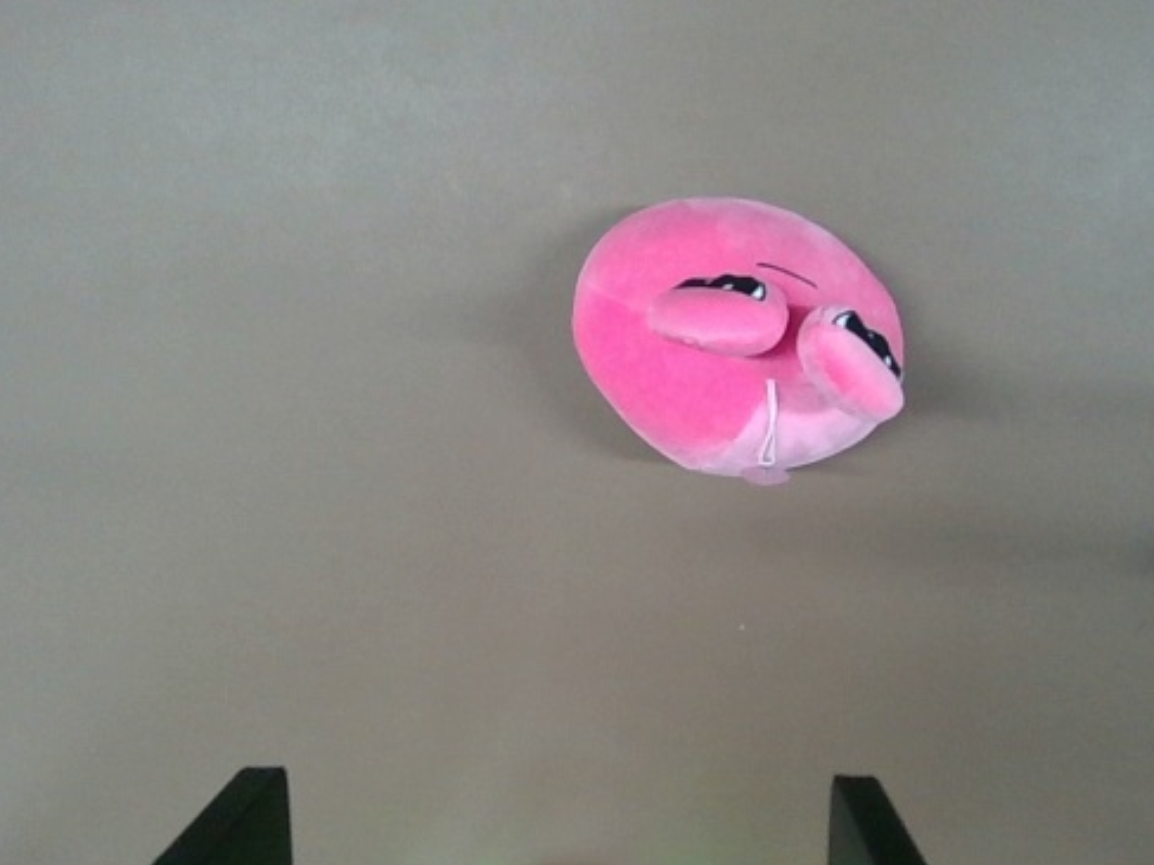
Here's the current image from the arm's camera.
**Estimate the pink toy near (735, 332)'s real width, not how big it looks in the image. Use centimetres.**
15.2 cm

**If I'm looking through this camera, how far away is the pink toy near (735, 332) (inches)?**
15.6 in

